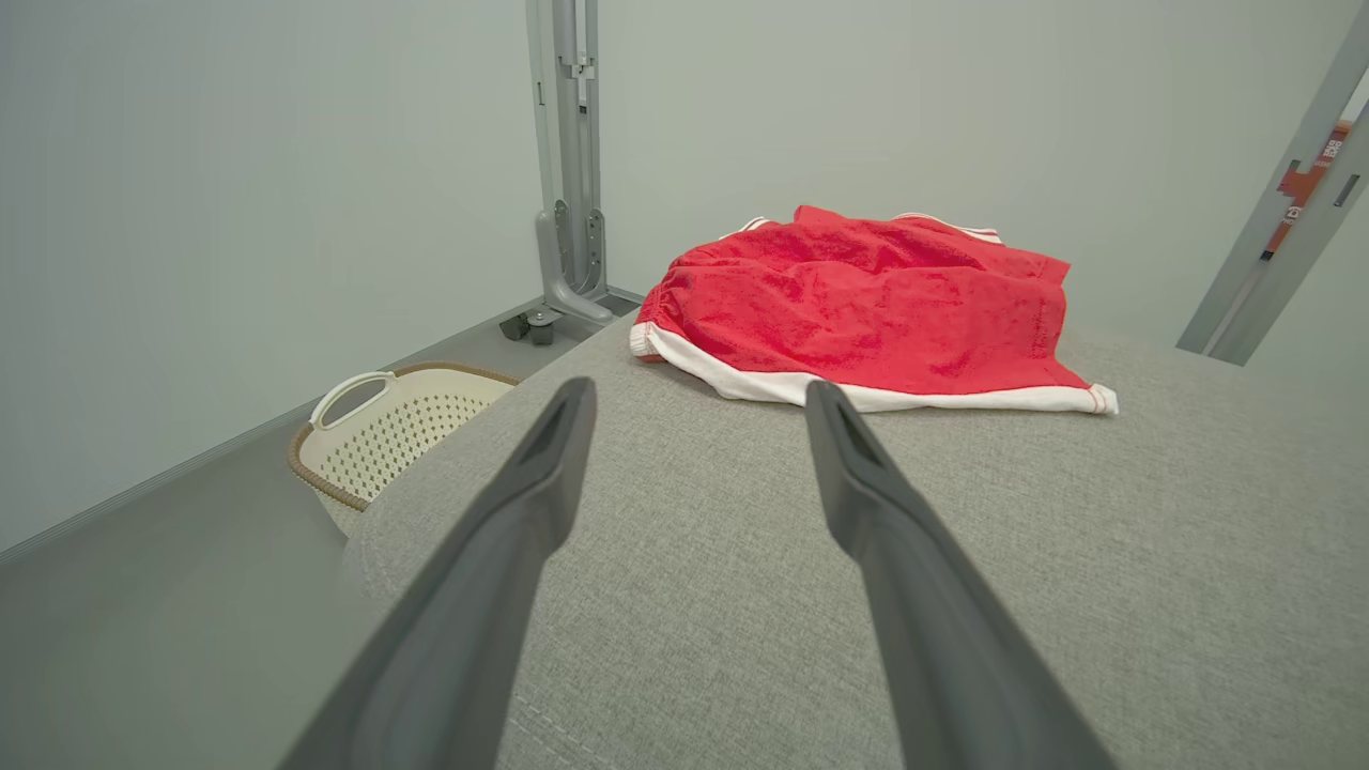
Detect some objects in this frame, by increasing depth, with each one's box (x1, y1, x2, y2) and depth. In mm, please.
- red cloth: [639, 206, 1090, 395], 360 mm
- gray metal frame: [1178, 3, 1369, 365], 610 mm
- white laundry basket: [288, 363, 519, 537], 638 mm
- gray metal frame: [527, 0, 642, 326], 1032 mm

